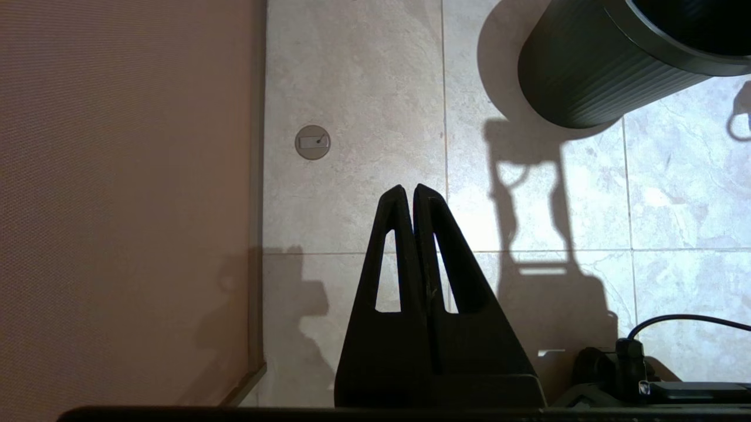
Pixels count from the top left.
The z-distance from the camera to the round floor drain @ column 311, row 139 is 63.5 centimeters.
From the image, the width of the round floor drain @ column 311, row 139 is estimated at 5.8 centimeters.
